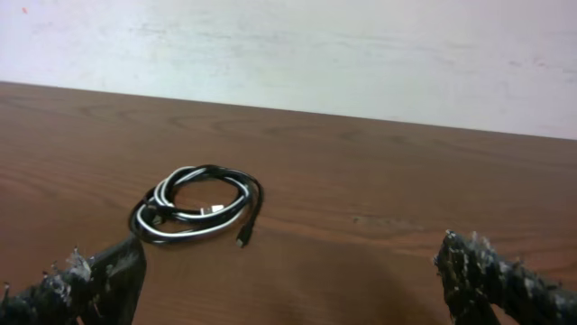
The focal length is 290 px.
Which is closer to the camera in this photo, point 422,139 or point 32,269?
point 32,269

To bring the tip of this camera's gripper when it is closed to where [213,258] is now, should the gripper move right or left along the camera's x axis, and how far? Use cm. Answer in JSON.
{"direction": "left", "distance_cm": 7.3}

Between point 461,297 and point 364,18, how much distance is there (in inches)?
20.53

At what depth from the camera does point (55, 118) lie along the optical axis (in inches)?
21.70

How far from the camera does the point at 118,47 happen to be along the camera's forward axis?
0.616 m

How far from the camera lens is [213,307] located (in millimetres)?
250

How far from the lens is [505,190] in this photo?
1.333 ft

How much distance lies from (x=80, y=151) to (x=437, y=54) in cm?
62.0

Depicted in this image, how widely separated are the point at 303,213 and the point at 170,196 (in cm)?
16.3

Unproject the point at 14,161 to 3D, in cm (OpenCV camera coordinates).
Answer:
(-39.9, 0.0, 42.7)

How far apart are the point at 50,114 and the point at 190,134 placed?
302mm

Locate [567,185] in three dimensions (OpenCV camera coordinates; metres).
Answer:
(0.407, 0.035, 0.419)

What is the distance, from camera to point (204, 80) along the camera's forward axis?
62.2cm

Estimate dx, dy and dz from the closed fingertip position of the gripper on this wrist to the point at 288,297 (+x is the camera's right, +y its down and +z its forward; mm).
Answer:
(2, 87, 165)

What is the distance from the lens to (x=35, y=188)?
1.230 feet

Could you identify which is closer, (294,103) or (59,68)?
(294,103)

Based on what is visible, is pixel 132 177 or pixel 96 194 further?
pixel 132 177

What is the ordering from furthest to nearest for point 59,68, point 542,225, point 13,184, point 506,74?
point 59,68 > point 506,74 > point 13,184 > point 542,225

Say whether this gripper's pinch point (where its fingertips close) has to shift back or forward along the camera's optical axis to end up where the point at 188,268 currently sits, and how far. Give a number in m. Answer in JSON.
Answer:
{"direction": "forward", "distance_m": 0.188}

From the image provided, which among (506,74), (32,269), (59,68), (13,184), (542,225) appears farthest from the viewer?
(59,68)

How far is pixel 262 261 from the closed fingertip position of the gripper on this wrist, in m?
0.209

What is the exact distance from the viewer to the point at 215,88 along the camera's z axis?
0.626 m

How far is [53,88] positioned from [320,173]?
2.237 ft

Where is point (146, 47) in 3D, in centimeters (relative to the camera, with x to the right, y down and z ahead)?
(-29.0, -23.7, 60.5)

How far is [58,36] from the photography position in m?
0.628

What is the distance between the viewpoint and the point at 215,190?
38.4cm

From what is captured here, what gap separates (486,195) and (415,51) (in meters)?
0.278
